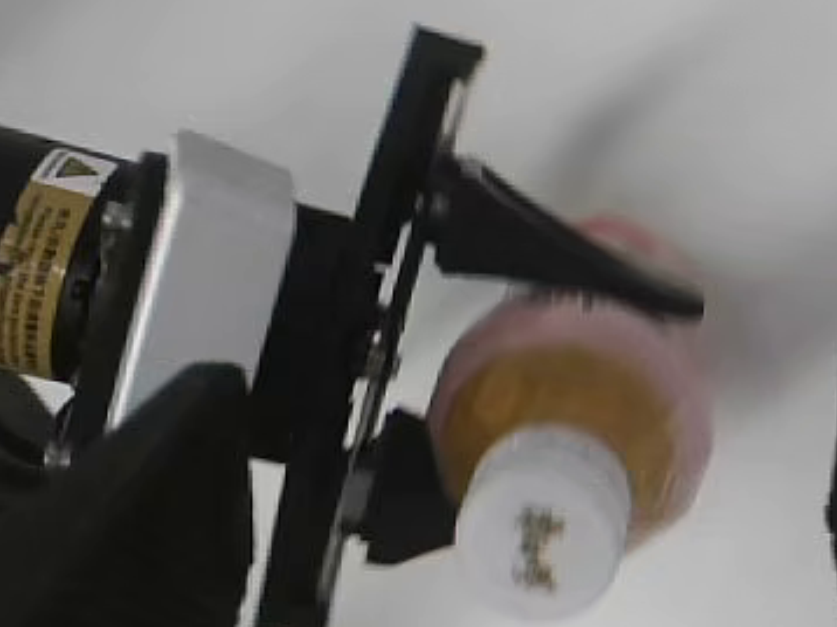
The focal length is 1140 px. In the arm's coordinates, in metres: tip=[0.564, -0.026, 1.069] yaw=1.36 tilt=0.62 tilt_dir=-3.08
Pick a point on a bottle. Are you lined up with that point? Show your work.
Bottle: pixel (588, 387)
Where the gripper would land if lowered vertically: (656, 419)
Error right in the picture ≈ -0.015 m
Error up in the picture ≈ 0.007 m
Picture right, in the arm's axes = (cos(yaw), sin(yaw)) = (cos(1.36), sin(1.36)) = (0.209, 0.978)
Picture up, in the arm's axes = (-sin(yaw), cos(yaw)) = (-0.978, 0.209)
Move = error right × picture right + error up × picture up = -0.015 × (0.209, 0.978) + 0.007 × (-0.978, 0.209) = (-0.010, -0.013) m
New position = tip + move = (0.564, -0.026) + (-0.010, -0.013) = (0.554, -0.039) m
Length of the move = √((-0.010)² + (-0.013)²) = 0.016 m
Lined up (within 0.02 m)? 0.016 < 0.02, so yes
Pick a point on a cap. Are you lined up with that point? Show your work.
Cap: pixel (543, 525)
Where the gripper would land if lowered vertically: (656, 419)
Error right in the picture ≈ -0.018 m
Error up in the picture ≈ -0.018 m
Picture right, in the arm's axes = (cos(yaw), sin(yaw)) = (cos(1.36), sin(1.36)) = (0.209, 0.978)
Picture up, in the arm's axes = (-sin(yaw), cos(yaw)) = (-0.978, 0.209)
Move = error right × picture right + error up × picture up = -0.018 × (0.209, 0.978) + (-0.018) × (-0.978, 0.209) = (0.014, -0.021) m
New position = tip + move = (0.564, -0.026) + (0.014, -0.021) = (0.578, -0.047) m
Length of the move = √(0.014² + (-0.021)²) = 0.025 m
Lined up (within 0.02 m)? 0.025 ≥ 0.02, so no
